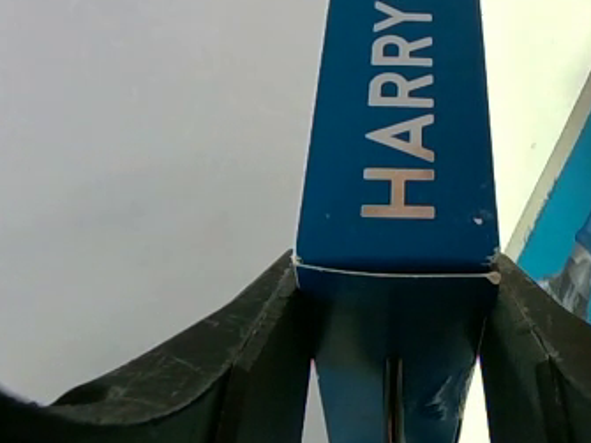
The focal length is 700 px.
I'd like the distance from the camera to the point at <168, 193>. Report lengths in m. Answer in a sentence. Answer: From the viewpoint of this photo, the point at <168, 193> is 0.524 metres away.
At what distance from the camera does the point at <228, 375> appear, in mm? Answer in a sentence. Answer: The depth of the point at <228, 375> is 84 millimetres.
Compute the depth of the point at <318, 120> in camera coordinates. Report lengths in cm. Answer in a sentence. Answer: The camera sees the point at <318, 120> at a depth of 13.3 centimetres.
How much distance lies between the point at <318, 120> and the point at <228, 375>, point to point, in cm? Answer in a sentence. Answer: distance from the point at <318, 120> to the point at <228, 375> is roughly 6.2 centimetres
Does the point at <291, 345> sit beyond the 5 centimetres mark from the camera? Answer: Yep
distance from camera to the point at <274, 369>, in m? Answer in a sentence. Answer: Looking through the camera, the point at <274, 369> is about 0.101 metres away.
